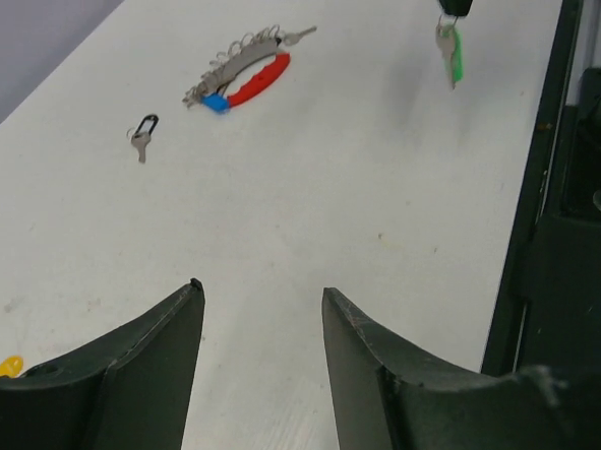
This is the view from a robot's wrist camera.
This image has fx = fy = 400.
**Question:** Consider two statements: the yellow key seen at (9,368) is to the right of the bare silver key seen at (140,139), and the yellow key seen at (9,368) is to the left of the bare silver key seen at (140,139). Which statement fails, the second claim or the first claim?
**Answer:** the first claim

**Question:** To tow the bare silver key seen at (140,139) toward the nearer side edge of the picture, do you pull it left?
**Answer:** yes

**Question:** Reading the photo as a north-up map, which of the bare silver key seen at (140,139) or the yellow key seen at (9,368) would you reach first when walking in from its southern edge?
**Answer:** the yellow key

